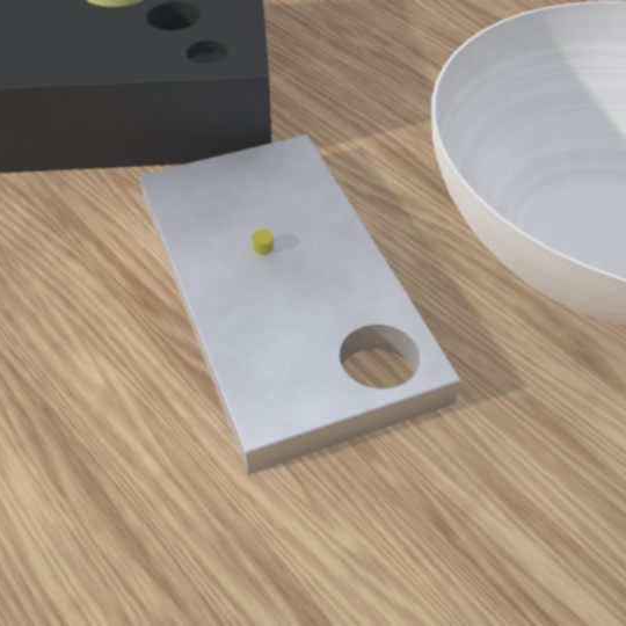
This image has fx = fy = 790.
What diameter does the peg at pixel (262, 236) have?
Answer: Around 1 cm
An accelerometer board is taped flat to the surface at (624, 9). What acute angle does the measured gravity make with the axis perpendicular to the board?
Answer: Around 82 degrees
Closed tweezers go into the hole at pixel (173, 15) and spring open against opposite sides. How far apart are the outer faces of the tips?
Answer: Around 3 cm
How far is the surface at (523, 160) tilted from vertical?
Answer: Around 47 degrees
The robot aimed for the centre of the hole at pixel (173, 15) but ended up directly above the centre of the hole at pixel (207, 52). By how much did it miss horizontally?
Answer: Around 4 cm
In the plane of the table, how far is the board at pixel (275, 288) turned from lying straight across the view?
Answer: Around 68 degrees
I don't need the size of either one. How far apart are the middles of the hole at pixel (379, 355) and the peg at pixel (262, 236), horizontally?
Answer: Around 8 cm
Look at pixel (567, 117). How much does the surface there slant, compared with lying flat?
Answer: Around 48 degrees
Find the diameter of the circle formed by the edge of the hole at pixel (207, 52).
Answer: Around 2 cm
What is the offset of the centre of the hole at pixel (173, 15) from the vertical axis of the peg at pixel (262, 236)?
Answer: Around 16 cm
